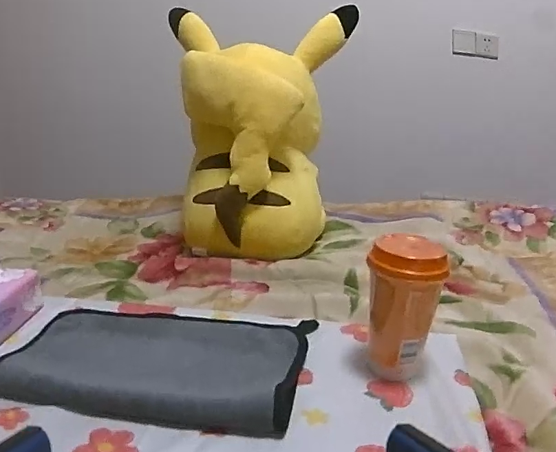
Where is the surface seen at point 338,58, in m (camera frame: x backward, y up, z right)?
(-1.697, 0.586, 0.217)

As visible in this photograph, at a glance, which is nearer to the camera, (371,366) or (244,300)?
(371,366)

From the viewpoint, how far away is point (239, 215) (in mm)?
785

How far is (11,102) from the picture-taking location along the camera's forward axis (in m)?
1.842

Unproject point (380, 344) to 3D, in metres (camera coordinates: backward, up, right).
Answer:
(-0.490, -0.115, 0.103)

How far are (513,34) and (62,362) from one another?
1.755 metres

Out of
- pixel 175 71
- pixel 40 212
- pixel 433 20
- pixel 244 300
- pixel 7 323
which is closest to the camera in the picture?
pixel 7 323

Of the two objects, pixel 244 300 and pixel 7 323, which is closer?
pixel 7 323

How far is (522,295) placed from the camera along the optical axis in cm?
72.3

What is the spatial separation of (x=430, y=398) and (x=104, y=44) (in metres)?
1.730

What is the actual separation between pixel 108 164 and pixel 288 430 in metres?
1.672

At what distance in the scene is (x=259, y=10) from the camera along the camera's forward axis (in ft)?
5.483

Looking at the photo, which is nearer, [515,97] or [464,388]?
[464,388]

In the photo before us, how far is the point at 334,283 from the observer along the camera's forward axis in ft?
2.479

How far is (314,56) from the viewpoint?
2.879ft

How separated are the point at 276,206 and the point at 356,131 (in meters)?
1.048

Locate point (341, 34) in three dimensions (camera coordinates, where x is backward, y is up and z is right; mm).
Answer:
(-876, 349, 120)

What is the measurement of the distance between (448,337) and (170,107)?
147.4cm

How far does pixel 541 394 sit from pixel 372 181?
4.527 ft

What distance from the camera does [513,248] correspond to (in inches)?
35.90

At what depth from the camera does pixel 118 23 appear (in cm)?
171.9

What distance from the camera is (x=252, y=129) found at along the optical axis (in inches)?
29.72

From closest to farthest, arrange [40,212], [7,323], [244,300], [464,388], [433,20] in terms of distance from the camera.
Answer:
[464,388] → [7,323] → [244,300] → [40,212] → [433,20]
